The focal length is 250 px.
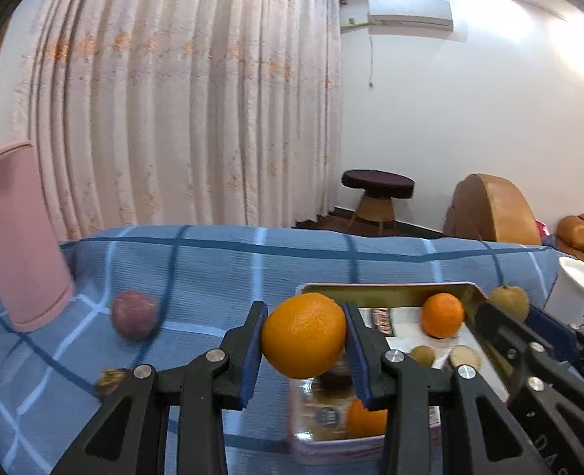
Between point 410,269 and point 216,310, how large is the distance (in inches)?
8.67

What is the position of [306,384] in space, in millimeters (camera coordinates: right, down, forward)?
(10, 117, 173)

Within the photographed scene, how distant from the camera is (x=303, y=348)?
8.9 centimetres

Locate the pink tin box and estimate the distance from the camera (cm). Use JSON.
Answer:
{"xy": [388, 289], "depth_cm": 23.0}

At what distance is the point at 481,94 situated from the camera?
1.48 metres

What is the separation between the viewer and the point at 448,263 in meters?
0.26

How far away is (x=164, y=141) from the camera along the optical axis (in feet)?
3.13

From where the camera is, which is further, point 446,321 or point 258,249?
point 258,249

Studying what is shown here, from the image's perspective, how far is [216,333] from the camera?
0.726 feet

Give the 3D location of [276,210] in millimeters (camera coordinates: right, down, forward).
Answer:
(-113, -192, 1779)

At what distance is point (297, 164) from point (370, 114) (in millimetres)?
991

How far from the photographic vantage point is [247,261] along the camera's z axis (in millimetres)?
270

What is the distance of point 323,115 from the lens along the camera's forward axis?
197.8 centimetres

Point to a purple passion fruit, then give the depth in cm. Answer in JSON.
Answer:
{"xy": [135, 316], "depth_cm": 18.9}

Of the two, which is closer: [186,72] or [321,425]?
[321,425]

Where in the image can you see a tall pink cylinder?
[15, 233]

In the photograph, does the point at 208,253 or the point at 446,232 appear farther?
the point at 446,232

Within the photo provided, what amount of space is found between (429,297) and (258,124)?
1393 mm

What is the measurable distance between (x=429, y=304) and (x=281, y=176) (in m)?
1.59

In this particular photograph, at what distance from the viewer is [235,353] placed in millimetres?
78
